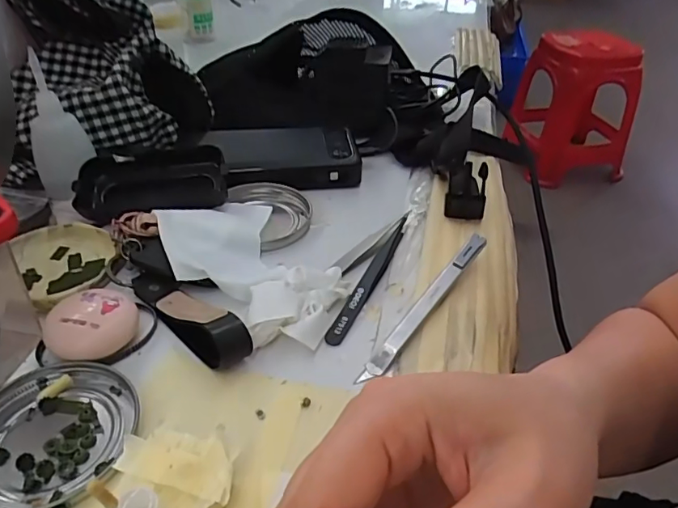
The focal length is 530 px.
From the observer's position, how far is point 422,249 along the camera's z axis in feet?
1.257

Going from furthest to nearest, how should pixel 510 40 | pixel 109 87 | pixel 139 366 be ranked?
1. pixel 510 40
2. pixel 109 87
3. pixel 139 366

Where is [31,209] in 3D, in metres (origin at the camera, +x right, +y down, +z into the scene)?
(-0.232, -0.034, 0.396)

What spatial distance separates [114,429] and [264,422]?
73 millimetres

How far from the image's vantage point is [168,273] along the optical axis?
334 millimetres

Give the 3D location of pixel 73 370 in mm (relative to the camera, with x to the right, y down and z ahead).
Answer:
(-143, 63, 284)

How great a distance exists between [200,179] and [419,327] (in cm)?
21.5

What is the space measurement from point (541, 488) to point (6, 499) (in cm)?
22.3

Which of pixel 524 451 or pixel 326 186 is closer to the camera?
pixel 524 451

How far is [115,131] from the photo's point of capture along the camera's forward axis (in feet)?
1.396

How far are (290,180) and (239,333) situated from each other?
177mm

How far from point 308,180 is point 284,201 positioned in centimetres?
2.7

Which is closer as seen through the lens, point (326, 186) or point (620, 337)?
point (620, 337)

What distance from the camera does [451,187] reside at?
398mm

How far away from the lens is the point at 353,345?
30.8cm

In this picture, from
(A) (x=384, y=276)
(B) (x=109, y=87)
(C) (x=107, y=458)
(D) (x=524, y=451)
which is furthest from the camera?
(B) (x=109, y=87)

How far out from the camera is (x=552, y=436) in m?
0.159

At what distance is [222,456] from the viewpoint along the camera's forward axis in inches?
8.43

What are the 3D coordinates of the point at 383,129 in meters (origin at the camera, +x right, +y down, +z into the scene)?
(0.042, -0.118, 0.498)

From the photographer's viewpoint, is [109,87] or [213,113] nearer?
[109,87]

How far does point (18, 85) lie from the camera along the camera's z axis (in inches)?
17.32

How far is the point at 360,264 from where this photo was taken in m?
0.364

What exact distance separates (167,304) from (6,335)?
9.0cm
